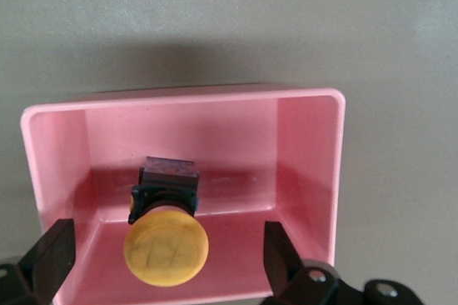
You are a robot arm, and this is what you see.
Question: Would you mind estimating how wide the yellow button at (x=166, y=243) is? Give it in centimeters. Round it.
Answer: 4 cm

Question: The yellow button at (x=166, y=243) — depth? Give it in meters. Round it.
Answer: 0.14 m

